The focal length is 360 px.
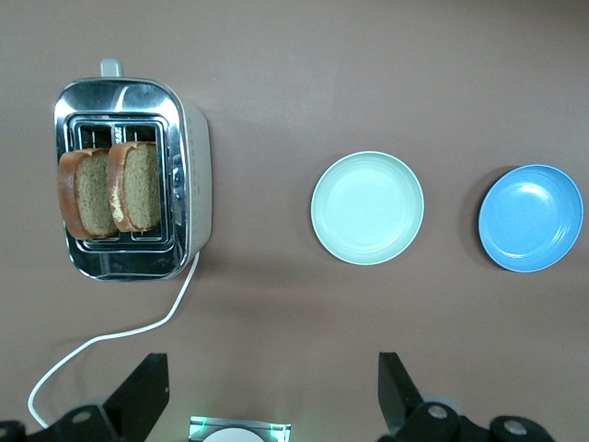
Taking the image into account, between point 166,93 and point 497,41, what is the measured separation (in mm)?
554

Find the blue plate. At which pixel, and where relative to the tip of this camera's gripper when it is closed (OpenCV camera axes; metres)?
(531,218), offset (0.444, -0.074, 0.491)

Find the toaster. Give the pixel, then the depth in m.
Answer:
(193, 175), 0.463 m

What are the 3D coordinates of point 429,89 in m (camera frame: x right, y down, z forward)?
(0.227, -0.233, 0.611)

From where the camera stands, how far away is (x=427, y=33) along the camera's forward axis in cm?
59.5

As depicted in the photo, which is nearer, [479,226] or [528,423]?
[528,423]

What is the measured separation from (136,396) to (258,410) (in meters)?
0.651

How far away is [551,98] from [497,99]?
100 millimetres

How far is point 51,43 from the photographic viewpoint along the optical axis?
1.851 ft

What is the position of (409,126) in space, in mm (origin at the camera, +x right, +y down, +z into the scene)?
(196, -171, 620)

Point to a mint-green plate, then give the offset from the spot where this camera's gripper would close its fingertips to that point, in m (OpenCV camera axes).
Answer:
(367, 208), offset (0.135, -0.092, 0.472)

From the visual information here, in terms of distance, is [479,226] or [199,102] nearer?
[199,102]

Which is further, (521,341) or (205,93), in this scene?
(521,341)

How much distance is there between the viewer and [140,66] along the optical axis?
0.577m

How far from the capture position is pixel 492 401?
0.724 m

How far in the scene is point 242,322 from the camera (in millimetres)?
662

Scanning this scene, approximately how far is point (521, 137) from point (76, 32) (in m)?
0.771

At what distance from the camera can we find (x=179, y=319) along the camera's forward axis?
653 mm

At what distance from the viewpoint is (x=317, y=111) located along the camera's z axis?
607 mm

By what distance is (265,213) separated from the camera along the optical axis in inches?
24.80
